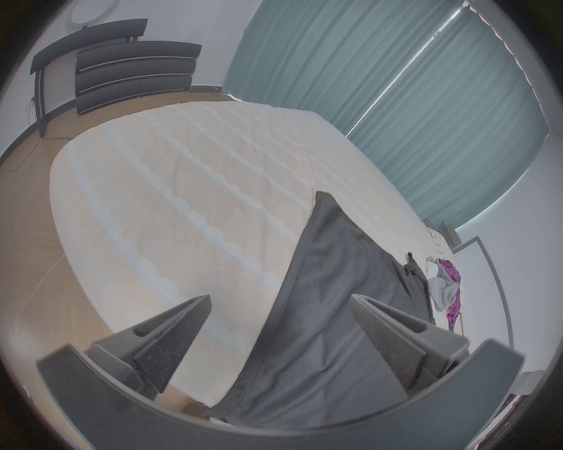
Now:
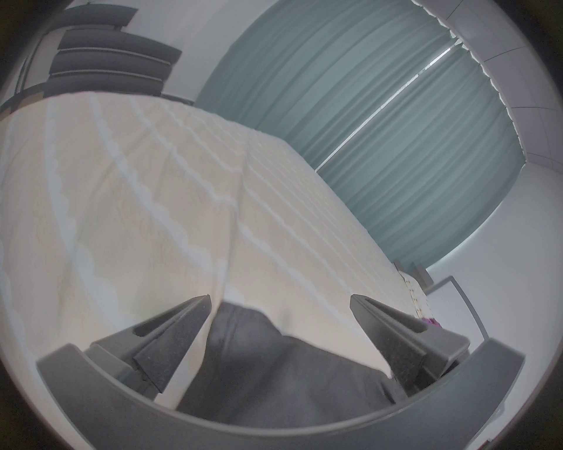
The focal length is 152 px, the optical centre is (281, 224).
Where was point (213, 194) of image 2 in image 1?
[297, 158]
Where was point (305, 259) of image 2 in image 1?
[343, 190]
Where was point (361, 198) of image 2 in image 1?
[390, 158]
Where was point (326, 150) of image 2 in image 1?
[354, 116]
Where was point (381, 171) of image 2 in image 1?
[408, 133]
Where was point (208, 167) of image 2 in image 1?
[288, 145]
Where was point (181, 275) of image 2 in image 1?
[301, 185]
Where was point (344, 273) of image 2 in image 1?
[368, 204]
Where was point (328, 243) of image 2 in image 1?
[357, 187]
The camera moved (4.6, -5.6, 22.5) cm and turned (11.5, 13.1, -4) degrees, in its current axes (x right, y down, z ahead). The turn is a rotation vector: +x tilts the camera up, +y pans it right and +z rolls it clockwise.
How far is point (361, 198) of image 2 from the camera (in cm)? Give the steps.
Same point in image 1: (390, 158)
Lens distortion: too large to triangulate
Depth by eye ≈ 128.8 cm
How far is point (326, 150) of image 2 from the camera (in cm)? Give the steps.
Same point in image 1: (354, 116)
Lens distortion: too large to triangulate
Depth by eye ≈ 122.1 cm
